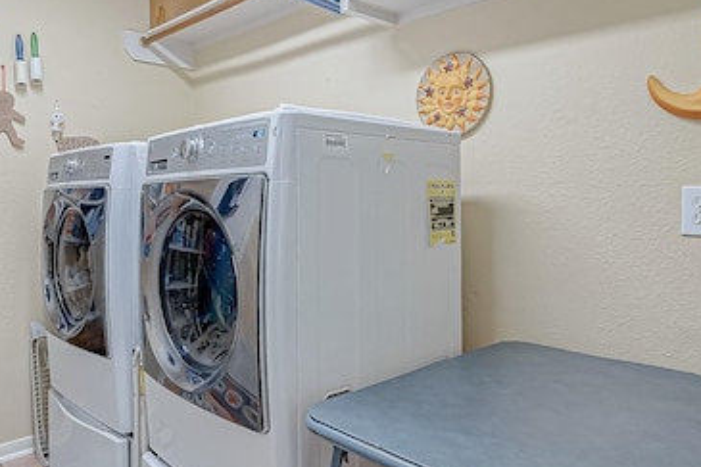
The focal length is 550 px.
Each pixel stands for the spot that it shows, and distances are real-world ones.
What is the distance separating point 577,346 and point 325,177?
3.25ft

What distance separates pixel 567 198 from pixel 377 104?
837 mm

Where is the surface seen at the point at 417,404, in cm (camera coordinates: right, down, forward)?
(14, 38, 127)

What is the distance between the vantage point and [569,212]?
5.83 ft

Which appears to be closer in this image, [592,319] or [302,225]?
[302,225]

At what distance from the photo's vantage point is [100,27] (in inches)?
107

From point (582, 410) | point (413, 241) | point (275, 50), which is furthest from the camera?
point (275, 50)

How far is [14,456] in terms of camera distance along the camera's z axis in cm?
247

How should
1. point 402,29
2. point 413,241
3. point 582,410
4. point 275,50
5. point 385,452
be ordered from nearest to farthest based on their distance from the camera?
point 385,452, point 582,410, point 413,241, point 402,29, point 275,50

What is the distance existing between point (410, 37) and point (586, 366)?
1303 mm

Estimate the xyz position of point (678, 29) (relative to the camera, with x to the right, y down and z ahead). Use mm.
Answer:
(871, -553, 1541)

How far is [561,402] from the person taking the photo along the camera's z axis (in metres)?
1.29

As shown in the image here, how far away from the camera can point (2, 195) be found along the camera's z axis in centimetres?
239

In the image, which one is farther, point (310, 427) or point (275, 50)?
point (275, 50)

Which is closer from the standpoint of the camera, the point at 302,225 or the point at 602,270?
the point at 302,225

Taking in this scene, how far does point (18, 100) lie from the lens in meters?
2.41

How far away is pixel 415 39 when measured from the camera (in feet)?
6.89

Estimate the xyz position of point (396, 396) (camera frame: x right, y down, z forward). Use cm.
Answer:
(10, 37, 131)

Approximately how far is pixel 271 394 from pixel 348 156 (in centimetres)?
60

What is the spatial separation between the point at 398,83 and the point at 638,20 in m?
0.84

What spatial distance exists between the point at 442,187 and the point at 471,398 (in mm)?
651

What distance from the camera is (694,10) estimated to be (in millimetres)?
1514

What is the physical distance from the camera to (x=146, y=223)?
5.25 feet
